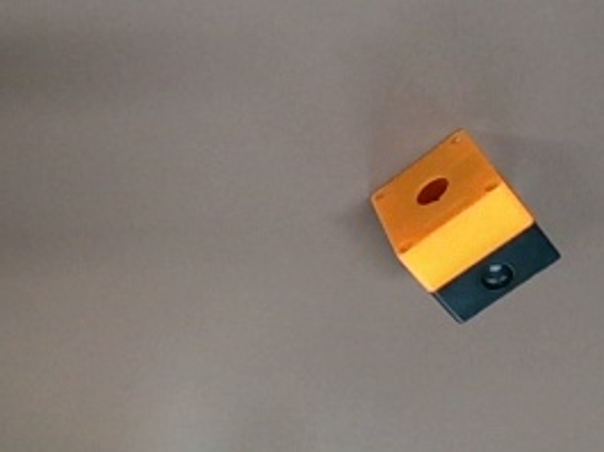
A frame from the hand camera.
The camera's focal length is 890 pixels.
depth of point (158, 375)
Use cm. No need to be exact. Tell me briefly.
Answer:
From the viewpoint of this photo, point (158, 375) is 62 centimeters away.
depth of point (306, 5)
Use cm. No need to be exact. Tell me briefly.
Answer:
From the viewpoint of this photo, point (306, 5) is 51 centimeters away.
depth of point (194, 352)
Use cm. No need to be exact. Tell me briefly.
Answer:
From the viewpoint of this photo, point (194, 352) is 62 centimeters away.
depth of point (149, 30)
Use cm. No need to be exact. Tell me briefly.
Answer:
From the viewpoint of this photo, point (149, 30) is 50 centimeters away.
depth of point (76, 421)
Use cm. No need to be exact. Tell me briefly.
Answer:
From the viewpoint of this photo, point (76, 421) is 63 centimeters away.
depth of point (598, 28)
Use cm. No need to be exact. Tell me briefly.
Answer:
From the viewpoint of this photo, point (598, 28) is 54 centimeters away.
